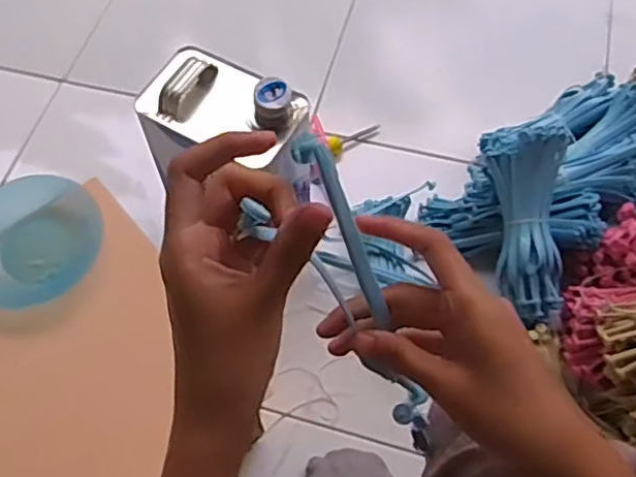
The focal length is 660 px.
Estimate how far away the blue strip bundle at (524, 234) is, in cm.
76.3
